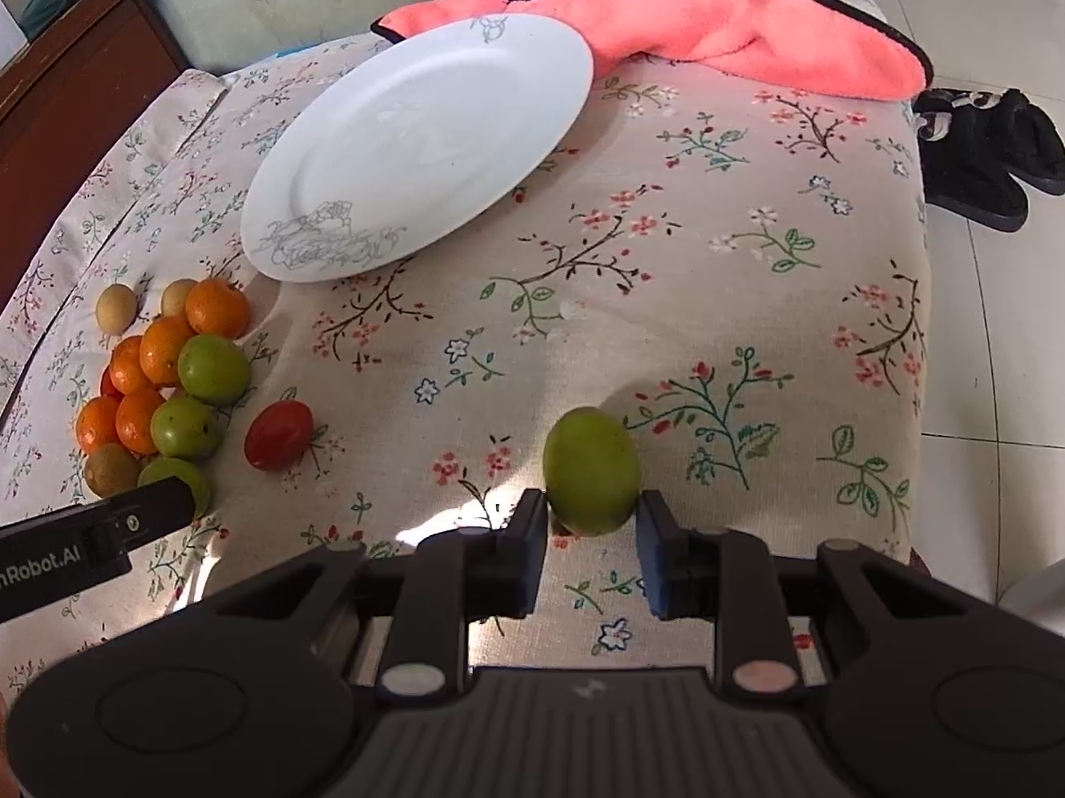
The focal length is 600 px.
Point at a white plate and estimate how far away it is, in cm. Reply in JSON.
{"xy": [416, 141], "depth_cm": 28.4}
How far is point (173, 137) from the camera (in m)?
0.413
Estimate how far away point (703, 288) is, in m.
0.206
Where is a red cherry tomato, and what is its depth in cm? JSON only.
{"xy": [277, 438], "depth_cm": 19.3}
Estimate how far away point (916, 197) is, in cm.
22.3
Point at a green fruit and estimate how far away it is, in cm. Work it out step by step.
Pixel: (589, 453)
Opposite edges: (581, 407), (601, 533)
Apparent span = √((601 - 581)² + (533 - 407)²) = 128 px
Physical span ≈ 3.3 cm
Distance = focal length · physical span / apparent span = 600 · 3.3 / 128 = 15.5 cm
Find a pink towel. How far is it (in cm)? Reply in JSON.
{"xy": [749, 22], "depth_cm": 24.4}
